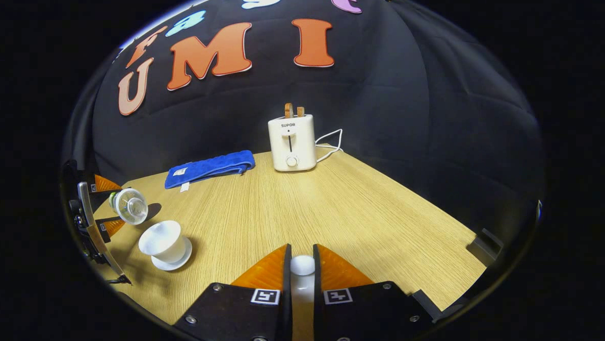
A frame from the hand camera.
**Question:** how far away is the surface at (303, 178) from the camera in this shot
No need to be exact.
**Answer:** Depth: 43 cm.

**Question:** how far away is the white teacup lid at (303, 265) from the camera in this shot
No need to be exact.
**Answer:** Depth: 11 cm.

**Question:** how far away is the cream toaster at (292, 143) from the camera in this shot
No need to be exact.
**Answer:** Depth: 44 cm.

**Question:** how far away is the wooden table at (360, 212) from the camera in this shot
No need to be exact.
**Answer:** Depth: 26 cm.

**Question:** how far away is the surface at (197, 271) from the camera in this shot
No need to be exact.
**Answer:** Depth: 15 cm.

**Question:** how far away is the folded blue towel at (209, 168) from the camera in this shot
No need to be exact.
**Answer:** Depth: 50 cm.

